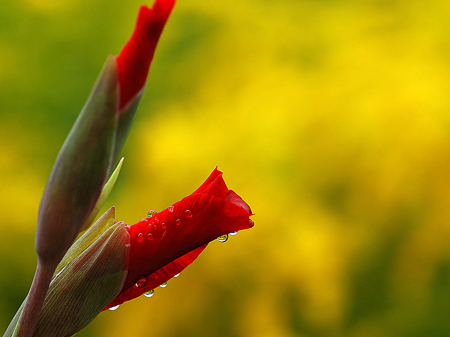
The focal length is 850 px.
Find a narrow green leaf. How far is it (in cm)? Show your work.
Position in the image: (103, 195)
Edge pixels: (81, 231), (123, 158)
Span in the image = √((123 - 81)² + (231 - 158)²) = 84 px
Physical span ≈ 1.9 cm
Distance from the camera = focal length × physical span / span in the image = 850 × 1.9 / 84 = 19.2 cm
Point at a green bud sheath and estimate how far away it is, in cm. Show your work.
Position in the image: (78, 169)
Edge pixels: (46, 262), (114, 60)
Span in the image = √((114 - 46)² + (262 - 60)²) = 213 px
Physical span ≈ 4.3 cm
Distance from the camera = focal length × physical span / span in the image = 850 × 4.3 / 213 = 17.2 cm
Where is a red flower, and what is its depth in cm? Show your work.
Position in the image: (180, 235)
Edge pixels: (104, 308), (233, 192)
Span in the image = √((233 - 104)² + (308 - 192)²) = 173 px
Physical span ≈ 4.0 cm
Distance from the camera = focal length × physical span / span in the image = 850 × 4.0 / 173 = 19.7 cm
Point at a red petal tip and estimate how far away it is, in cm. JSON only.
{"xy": [142, 48], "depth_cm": 16.2}
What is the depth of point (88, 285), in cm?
19.5
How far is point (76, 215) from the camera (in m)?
0.172
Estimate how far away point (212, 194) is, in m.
0.196
